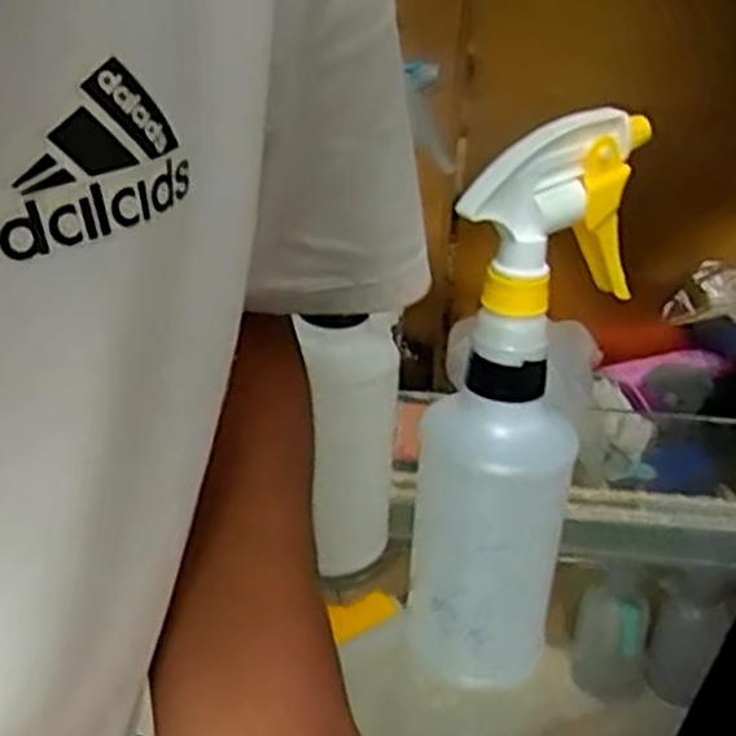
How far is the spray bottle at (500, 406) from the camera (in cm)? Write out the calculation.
Edges: (570, 113), (475, 689)
Physical size ~ 31.4 cm
Size in pixels = sqrt((570 - 475)**2 + (689 - 113)**2) = 584 px
Focal length ~ 880 px
Distance from the camera = focal length * physical size / size in pixels = 880 * 31.4 / 584 = 47.3 cm
